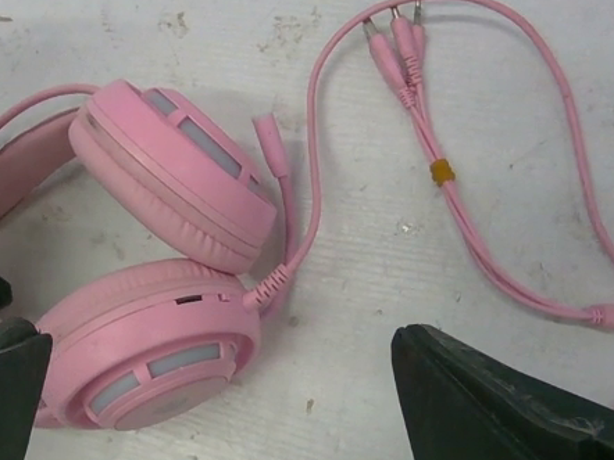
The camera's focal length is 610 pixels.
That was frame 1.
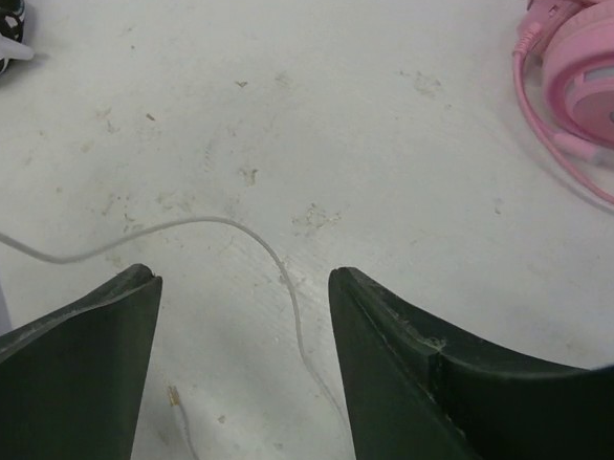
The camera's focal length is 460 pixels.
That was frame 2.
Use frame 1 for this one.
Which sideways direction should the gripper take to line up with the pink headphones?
left
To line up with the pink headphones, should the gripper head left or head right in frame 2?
right
